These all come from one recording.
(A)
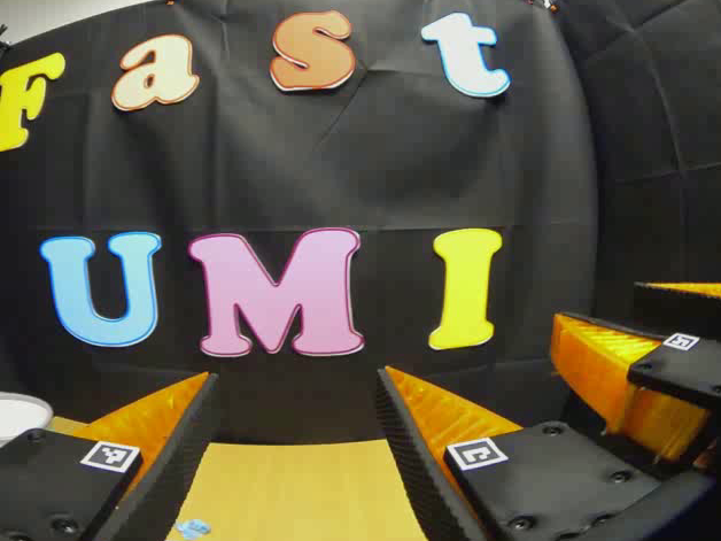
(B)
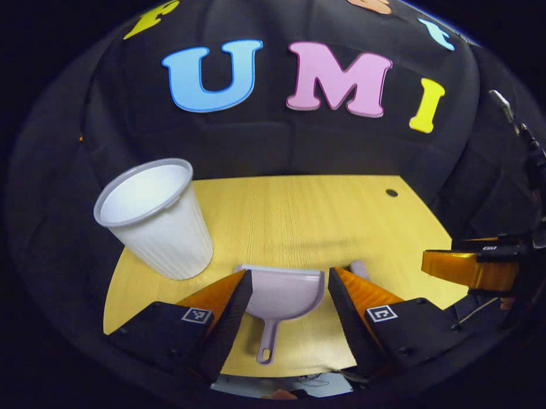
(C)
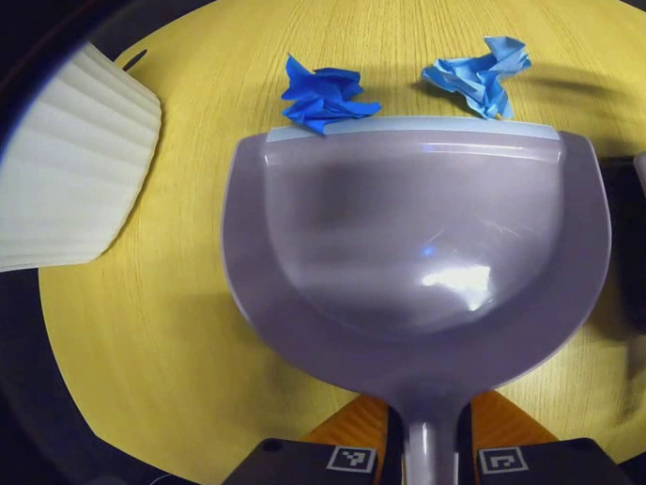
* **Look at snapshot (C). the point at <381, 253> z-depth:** 16.8 cm
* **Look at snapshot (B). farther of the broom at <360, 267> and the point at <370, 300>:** the broom at <360, 267>
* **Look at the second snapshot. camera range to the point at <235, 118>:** 49.7 cm
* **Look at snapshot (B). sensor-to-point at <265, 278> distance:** 37.1 cm
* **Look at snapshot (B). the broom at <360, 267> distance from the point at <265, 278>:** 20.1 cm
